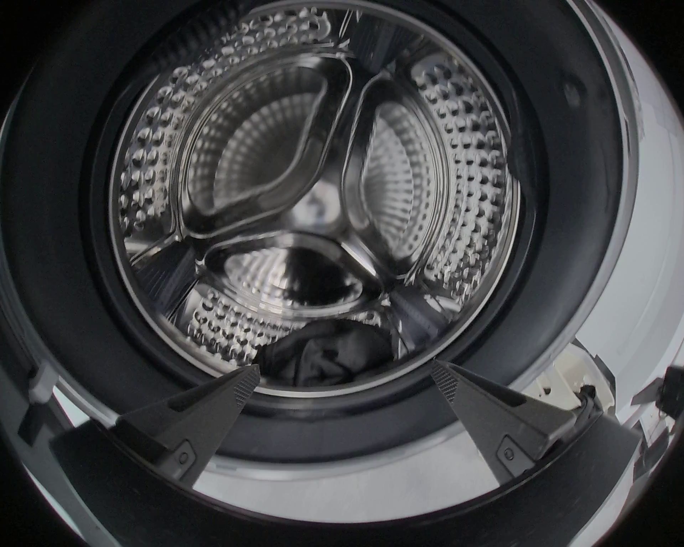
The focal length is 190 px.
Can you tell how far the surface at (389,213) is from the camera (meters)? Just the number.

0.328

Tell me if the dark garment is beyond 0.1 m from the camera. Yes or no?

Yes

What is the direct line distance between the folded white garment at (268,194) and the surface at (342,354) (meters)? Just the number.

Not in this picture

